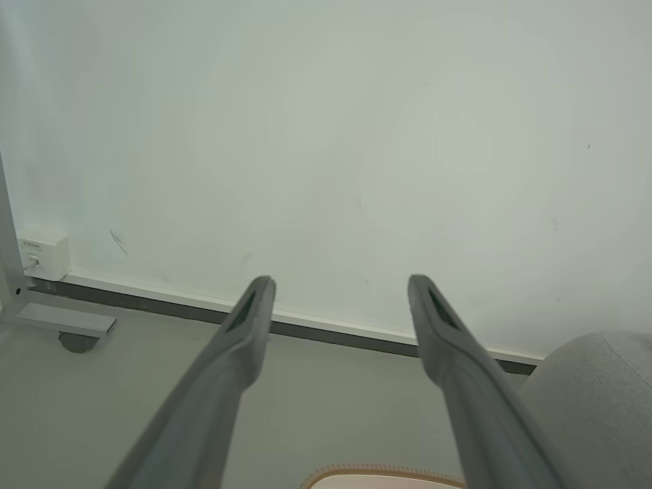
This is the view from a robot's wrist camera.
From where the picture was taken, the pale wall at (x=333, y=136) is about 0.614 m away.
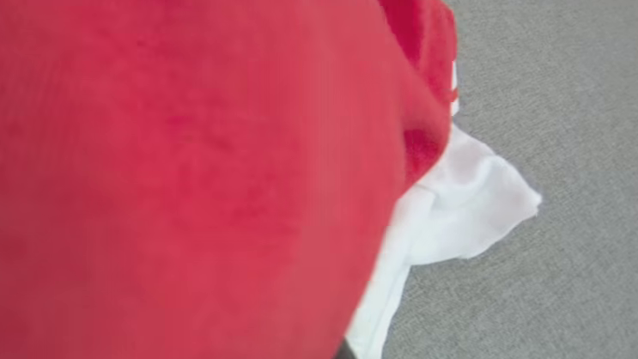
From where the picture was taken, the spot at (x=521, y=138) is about 0.186 m away.
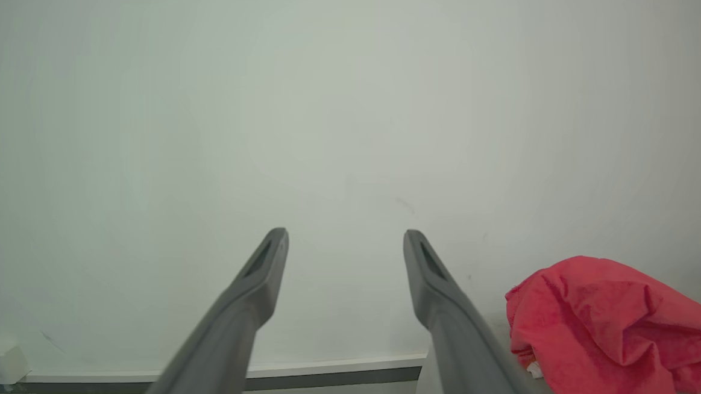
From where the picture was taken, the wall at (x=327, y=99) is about 0.545 m away.
